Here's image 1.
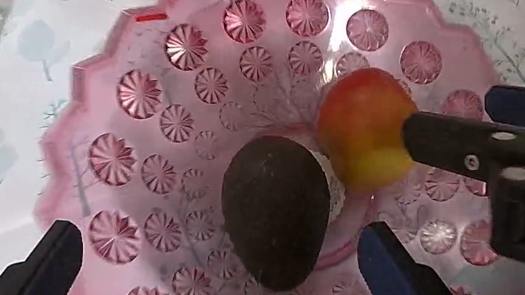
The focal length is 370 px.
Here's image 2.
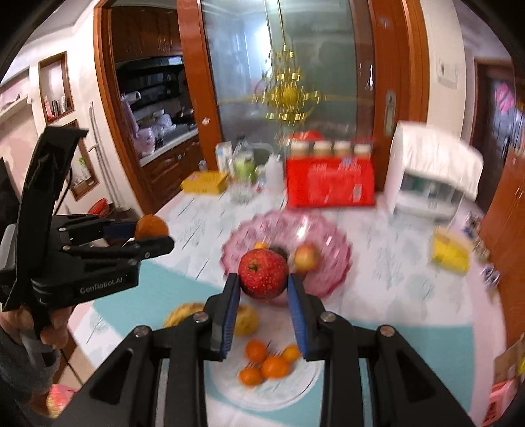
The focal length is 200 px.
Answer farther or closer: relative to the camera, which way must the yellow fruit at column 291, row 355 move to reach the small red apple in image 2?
closer
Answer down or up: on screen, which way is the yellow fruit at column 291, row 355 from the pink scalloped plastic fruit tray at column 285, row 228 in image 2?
down
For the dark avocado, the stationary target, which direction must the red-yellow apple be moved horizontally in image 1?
left
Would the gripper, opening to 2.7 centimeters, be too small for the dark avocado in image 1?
yes
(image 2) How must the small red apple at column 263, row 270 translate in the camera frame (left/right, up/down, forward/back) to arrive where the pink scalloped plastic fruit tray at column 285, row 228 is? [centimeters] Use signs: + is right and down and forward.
[5.7, -1.8, 40.0]
